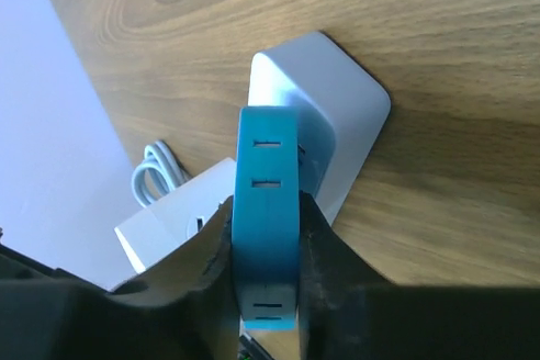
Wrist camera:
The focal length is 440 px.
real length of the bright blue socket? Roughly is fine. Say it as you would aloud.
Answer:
six centimetres
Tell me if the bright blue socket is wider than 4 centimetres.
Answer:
no
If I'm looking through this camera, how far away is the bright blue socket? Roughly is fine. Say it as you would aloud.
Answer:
eleven centimetres
